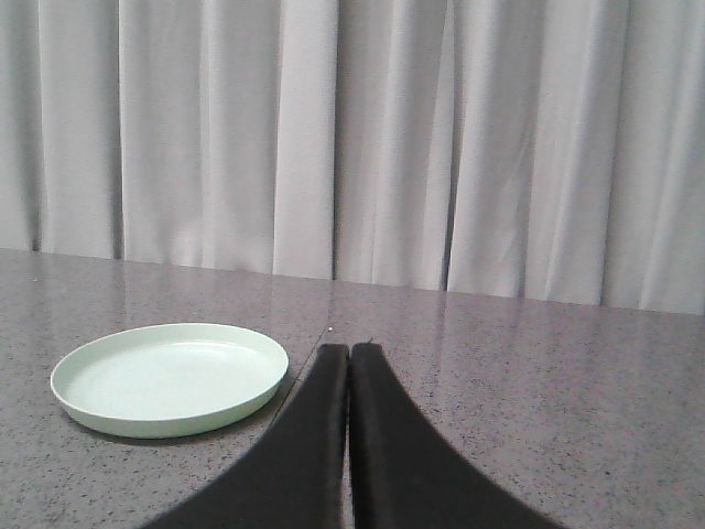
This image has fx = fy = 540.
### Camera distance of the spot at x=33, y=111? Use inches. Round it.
34 inches

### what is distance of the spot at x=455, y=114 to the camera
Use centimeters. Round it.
81 centimeters

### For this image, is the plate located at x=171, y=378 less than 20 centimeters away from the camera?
no

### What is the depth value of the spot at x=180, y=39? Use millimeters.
825 millimeters

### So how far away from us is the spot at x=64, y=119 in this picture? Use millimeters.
853 millimeters

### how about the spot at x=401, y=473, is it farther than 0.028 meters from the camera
yes

